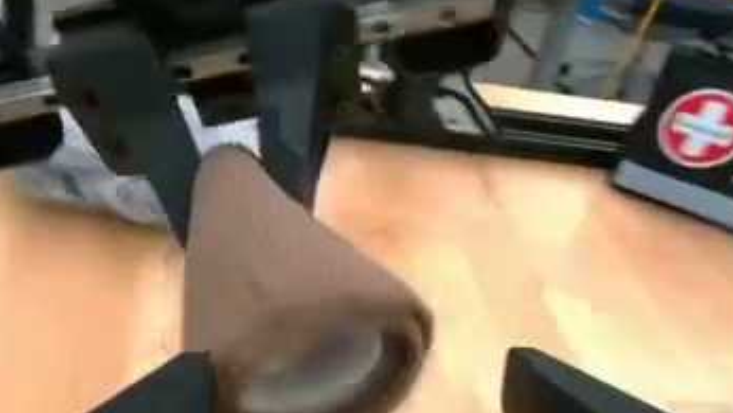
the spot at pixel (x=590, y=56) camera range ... 341 cm
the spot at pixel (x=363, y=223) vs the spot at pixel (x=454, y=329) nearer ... the spot at pixel (x=454, y=329)
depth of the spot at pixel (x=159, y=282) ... 42 cm
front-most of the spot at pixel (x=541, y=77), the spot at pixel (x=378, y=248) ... the spot at pixel (x=378, y=248)
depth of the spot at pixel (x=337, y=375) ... 11 cm
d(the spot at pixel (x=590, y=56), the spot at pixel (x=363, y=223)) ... 314 cm
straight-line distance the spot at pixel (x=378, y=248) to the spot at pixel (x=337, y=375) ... 40 cm
